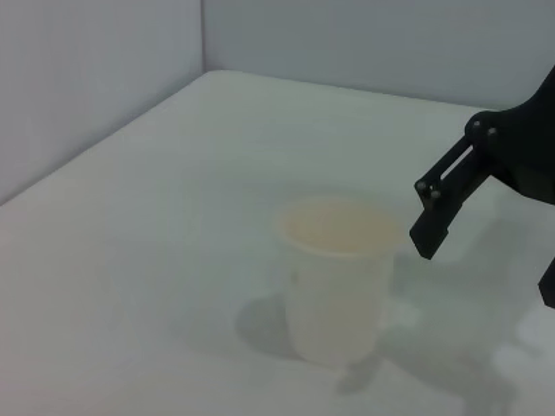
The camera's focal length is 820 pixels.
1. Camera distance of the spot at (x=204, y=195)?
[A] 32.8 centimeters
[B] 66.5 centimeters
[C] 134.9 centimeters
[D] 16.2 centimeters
B
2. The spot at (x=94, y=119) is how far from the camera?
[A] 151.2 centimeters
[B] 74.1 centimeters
B
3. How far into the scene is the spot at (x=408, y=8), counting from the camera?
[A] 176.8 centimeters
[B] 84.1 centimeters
B
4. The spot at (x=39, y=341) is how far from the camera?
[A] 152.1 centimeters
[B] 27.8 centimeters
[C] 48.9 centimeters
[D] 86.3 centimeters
C
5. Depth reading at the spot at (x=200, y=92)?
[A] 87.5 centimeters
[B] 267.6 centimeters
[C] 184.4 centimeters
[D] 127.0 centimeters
A
